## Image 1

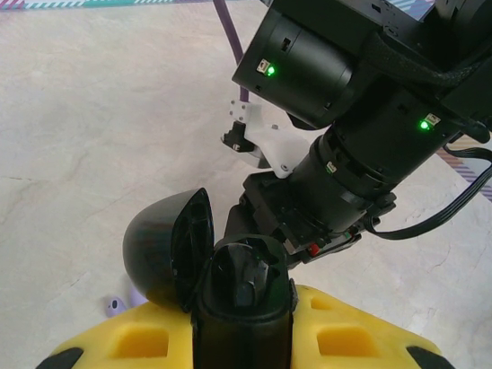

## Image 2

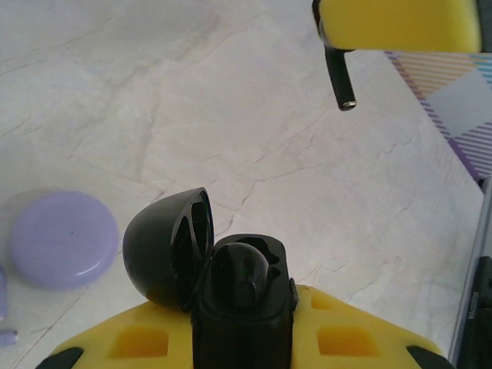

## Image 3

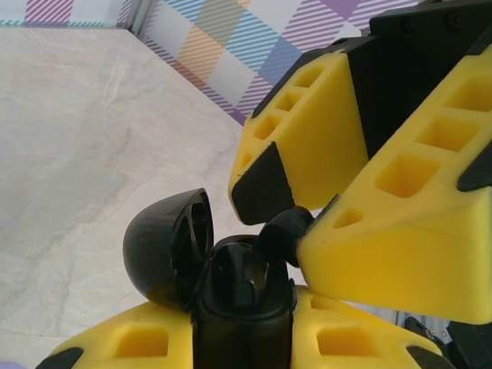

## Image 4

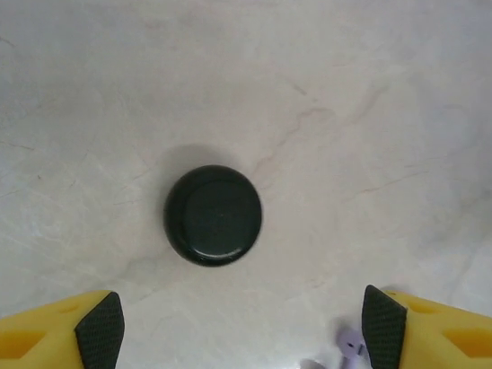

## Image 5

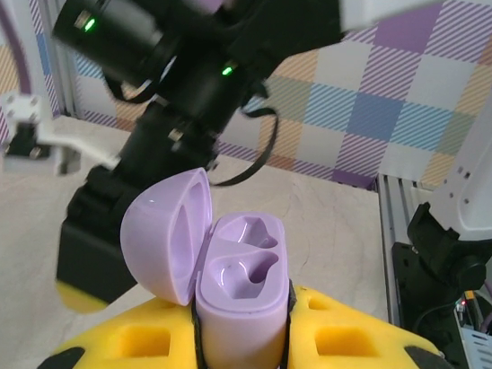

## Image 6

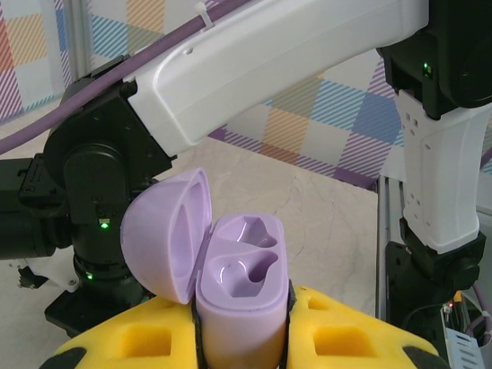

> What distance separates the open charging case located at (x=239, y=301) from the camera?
7.0cm
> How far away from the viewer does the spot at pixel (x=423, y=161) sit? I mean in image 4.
24.8cm
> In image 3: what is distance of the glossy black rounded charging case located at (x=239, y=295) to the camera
6.9cm
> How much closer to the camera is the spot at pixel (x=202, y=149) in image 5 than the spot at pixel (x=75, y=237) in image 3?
9.1cm
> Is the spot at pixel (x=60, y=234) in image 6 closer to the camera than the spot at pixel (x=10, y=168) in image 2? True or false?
false
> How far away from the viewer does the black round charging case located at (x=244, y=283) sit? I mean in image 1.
7.1cm
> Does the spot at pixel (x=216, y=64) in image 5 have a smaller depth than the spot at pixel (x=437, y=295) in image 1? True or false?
true
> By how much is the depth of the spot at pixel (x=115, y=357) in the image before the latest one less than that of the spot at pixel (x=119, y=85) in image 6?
13.4cm
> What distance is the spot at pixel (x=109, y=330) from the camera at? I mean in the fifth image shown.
6.7cm
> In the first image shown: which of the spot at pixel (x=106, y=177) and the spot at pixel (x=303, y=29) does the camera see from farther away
the spot at pixel (x=106, y=177)
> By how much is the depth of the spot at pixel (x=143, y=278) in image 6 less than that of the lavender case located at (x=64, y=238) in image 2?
9.5cm
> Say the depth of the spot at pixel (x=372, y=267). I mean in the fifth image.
52.9cm
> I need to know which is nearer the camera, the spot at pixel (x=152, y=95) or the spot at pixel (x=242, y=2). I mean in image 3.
the spot at pixel (x=152, y=95)
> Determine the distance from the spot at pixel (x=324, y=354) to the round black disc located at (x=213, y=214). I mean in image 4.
11.5cm
